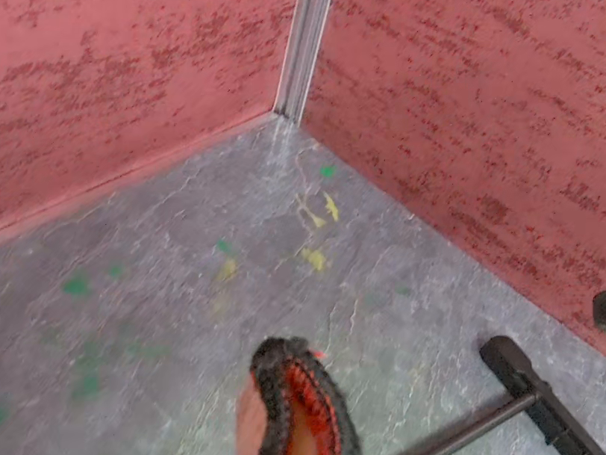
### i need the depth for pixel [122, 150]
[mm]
586 millimeters

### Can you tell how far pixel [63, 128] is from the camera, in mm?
505 millimeters

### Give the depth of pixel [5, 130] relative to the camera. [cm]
45.7 centimeters

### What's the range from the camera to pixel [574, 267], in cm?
63.9 centimeters

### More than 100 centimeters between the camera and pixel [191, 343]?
no

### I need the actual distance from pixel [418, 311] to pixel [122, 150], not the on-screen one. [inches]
14.8 inches

